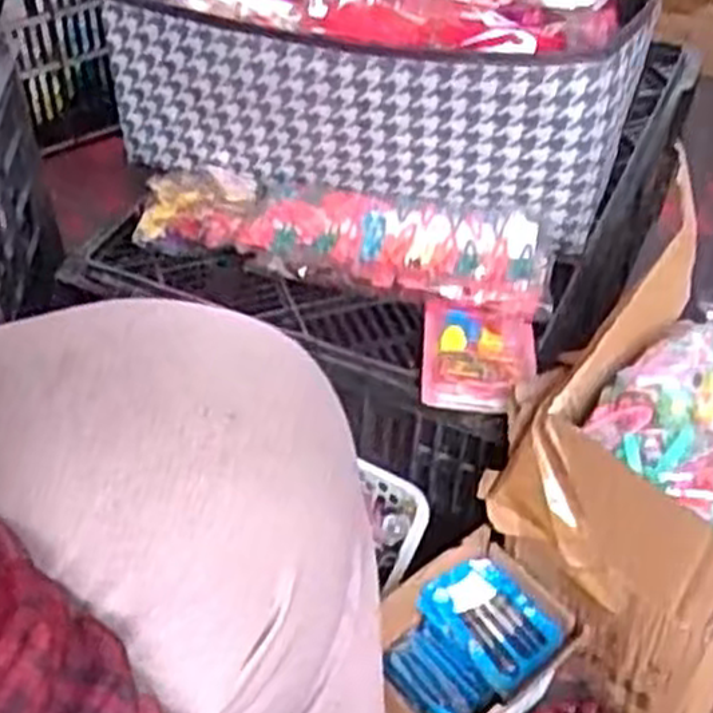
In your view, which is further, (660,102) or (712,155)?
(712,155)

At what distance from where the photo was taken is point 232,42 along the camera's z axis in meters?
0.727

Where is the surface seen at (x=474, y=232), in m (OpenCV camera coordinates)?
(0.088, -0.093, 0.757)

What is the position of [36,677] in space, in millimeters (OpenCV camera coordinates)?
(-84, 84, 260)

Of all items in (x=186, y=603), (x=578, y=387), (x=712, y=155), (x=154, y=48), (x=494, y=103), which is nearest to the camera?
(x=186, y=603)

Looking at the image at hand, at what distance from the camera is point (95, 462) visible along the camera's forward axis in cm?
29.4

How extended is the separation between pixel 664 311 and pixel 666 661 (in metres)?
0.221

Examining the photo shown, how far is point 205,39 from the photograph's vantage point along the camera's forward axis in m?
0.737

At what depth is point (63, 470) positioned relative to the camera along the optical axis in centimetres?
29.5

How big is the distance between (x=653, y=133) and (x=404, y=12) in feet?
1.275

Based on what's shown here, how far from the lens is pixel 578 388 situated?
0.608 m

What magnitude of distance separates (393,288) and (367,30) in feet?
0.616

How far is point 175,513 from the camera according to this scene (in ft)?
0.962

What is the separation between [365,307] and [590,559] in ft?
0.873

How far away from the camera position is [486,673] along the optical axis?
0.656m

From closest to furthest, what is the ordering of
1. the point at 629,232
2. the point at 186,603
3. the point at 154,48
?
1. the point at 186,603
2. the point at 154,48
3. the point at 629,232

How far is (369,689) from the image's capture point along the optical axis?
50.3 cm

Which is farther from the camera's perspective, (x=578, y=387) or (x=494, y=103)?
(x=494, y=103)

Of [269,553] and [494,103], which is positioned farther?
[494,103]

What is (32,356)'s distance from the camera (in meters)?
0.314

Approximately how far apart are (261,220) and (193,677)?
1.642ft

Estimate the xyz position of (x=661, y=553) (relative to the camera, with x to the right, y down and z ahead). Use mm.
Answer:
(180, 116, 606)

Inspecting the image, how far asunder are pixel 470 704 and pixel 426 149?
1.287 feet
